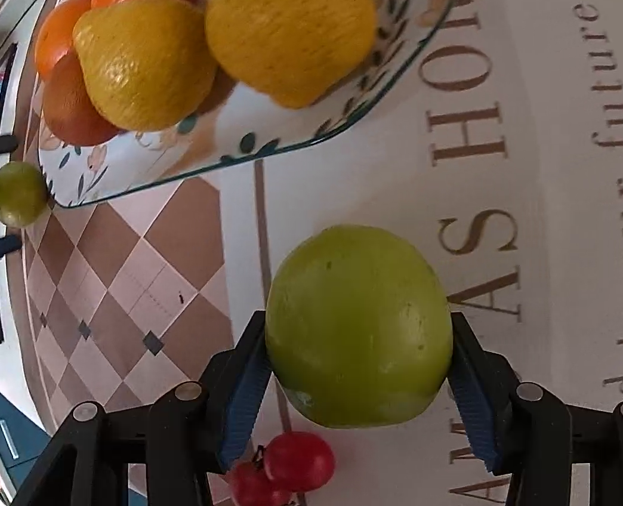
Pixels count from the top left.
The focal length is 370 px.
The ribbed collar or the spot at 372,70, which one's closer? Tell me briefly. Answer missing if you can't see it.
missing
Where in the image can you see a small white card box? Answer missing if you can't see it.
missing
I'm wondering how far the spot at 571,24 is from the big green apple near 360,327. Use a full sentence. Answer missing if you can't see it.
The 3D distance between the big green apple near 360,327 and the spot at 571,24 comes to 0.142 m.
